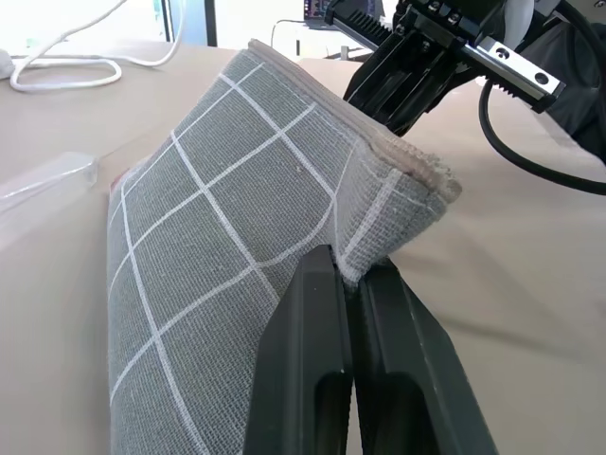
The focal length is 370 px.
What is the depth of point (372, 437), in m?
0.06
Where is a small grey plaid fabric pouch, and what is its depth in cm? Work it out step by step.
Pixel: (275, 171)
Edges: (109, 397), (356, 110)
Size in the image = sqrt((356 - 109)^2 + (397 - 110)^2) = 379 px
Physical size: about 12.0 cm
Depth = focal length * physical size / size in the image = 370 * 12.0 / 379 = 11.7 cm
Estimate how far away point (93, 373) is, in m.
0.13
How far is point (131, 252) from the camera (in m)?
0.14
